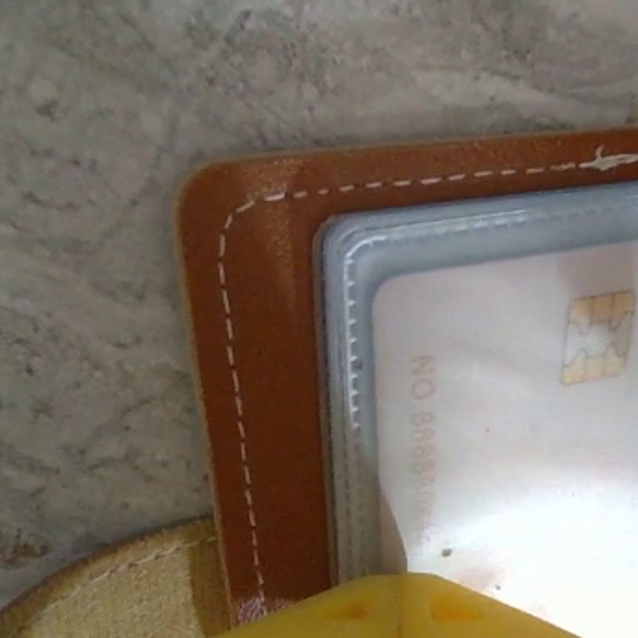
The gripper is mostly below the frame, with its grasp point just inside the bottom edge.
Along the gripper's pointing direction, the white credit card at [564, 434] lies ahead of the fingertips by 0.7cm.
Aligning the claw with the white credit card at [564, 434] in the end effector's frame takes 2.0cm right and 2.3cm up.
